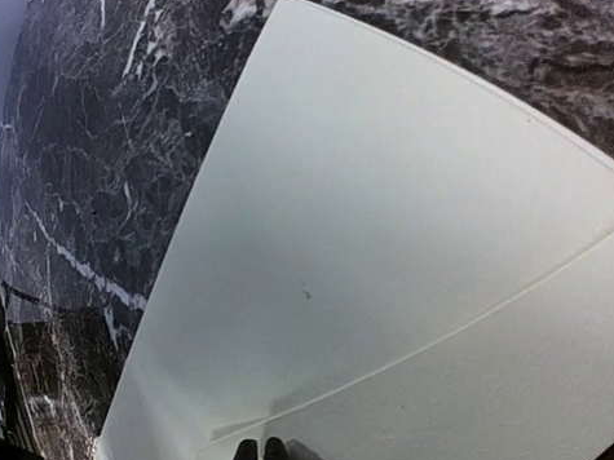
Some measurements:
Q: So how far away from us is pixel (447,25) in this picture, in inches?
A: approx. 2.9 in
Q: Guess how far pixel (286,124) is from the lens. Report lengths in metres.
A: approx. 0.100 m
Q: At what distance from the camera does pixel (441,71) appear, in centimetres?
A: approx. 7.3 cm
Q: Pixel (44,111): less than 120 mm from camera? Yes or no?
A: no
